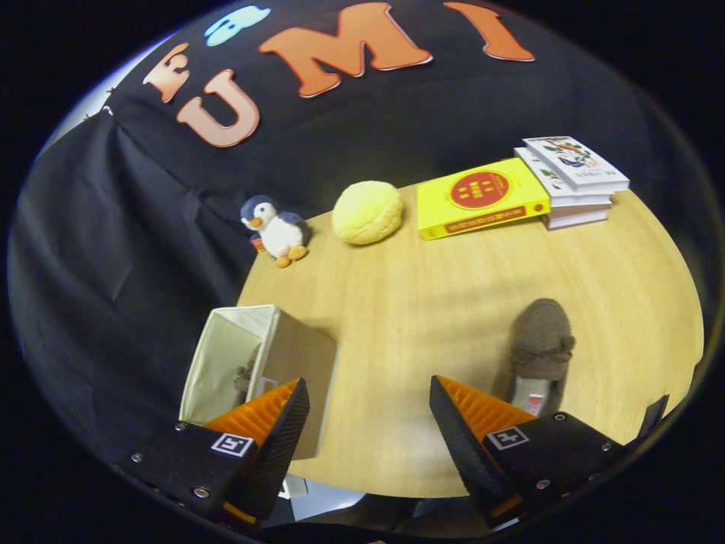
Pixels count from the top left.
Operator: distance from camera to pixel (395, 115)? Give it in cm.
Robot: 52.4 cm
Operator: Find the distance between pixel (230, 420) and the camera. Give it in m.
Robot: 0.081 m
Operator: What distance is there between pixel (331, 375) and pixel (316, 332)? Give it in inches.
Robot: 3.9 in
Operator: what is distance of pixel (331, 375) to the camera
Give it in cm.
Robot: 39.8 cm
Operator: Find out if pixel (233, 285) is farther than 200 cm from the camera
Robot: no
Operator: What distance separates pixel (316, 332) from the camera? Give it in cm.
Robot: 38.4 cm
